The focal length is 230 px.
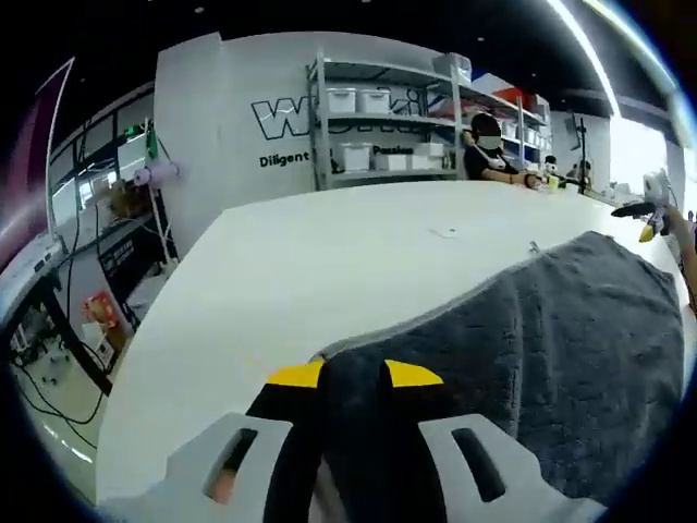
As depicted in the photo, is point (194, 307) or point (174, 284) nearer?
point (194, 307)

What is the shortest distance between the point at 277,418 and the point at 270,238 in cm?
38.3

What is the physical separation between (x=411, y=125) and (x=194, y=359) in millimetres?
3106

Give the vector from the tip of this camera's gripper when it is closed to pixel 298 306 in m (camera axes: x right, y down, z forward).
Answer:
(-0.049, -0.007, 0.091)

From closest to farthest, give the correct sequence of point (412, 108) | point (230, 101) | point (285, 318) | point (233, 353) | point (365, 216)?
point (233, 353) → point (285, 318) → point (365, 216) → point (230, 101) → point (412, 108)

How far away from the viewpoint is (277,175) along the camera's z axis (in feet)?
7.429

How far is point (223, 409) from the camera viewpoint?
0.112m

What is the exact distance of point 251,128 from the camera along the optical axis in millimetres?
1942

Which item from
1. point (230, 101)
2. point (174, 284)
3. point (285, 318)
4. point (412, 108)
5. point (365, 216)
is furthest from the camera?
point (412, 108)

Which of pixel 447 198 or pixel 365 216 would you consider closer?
pixel 365 216

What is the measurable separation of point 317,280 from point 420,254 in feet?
0.462

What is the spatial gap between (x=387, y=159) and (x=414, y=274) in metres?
2.137

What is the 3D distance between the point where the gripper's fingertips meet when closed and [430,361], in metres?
0.055

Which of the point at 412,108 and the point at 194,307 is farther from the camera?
the point at 412,108

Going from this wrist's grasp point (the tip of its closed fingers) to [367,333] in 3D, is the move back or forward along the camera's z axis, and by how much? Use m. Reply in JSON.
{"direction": "forward", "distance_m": 0.049}

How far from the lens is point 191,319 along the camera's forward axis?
0.198m

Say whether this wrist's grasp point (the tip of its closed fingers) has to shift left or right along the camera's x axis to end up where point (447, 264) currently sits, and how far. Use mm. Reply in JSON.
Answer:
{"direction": "right", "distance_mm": 120}

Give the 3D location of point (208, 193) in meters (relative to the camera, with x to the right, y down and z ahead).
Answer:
(-1.494, -0.709, 1.996)

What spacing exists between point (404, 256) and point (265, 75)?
2.624m

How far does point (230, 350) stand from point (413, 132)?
3.103 meters

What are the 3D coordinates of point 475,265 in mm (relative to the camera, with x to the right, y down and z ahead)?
(154, 5, 260)

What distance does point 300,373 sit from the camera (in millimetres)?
94

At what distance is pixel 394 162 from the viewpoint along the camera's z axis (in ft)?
6.988

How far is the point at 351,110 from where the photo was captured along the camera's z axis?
5.604 feet

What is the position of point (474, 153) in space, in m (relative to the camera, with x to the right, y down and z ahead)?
(0.868, -0.772, 1.350)

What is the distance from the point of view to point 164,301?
231 millimetres

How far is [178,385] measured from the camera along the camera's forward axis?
0.401ft
